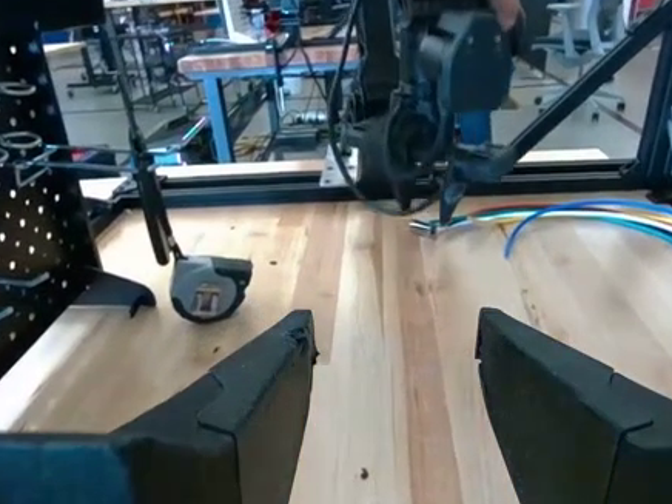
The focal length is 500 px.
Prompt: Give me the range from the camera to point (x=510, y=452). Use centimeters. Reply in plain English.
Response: The distance between the lens and point (x=510, y=452) is 8.9 centimetres.

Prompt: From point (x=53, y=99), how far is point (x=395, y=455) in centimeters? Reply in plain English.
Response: Taking depth into account, point (x=53, y=99) and point (x=395, y=455) are 38.7 centimetres apart.

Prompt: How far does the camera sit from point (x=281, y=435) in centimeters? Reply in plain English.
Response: The image puts point (x=281, y=435) at a depth of 7.8 centimetres.

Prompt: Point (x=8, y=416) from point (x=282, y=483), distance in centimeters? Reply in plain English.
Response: From point (x=8, y=416) to point (x=282, y=483) it is 38.4 centimetres.

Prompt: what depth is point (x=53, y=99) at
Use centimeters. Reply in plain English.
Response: From the lens, point (x=53, y=99) is about 41.9 centimetres away.

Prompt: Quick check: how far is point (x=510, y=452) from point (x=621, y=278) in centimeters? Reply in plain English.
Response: Straight-line distance, point (x=510, y=452) to point (x=621, y=278): 45.6 centimetres.

